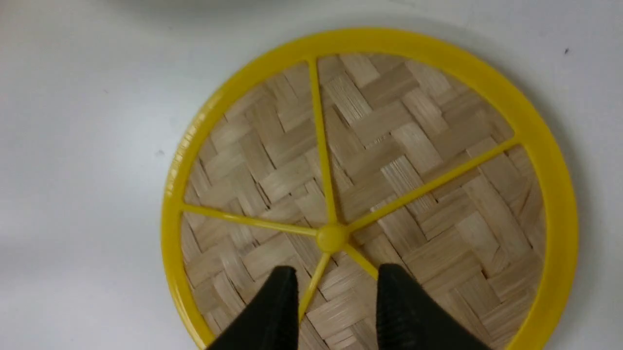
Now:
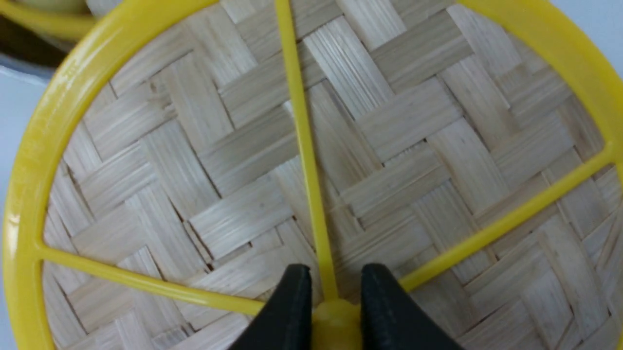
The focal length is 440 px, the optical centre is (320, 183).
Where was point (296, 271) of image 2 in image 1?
on the gripper
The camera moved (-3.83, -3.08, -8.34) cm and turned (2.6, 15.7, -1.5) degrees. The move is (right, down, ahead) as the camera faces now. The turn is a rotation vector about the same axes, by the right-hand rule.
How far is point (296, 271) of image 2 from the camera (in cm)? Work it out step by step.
Same point in image 1: it moves with the camera, so can't triangulate
Depth: about 10.9 cm
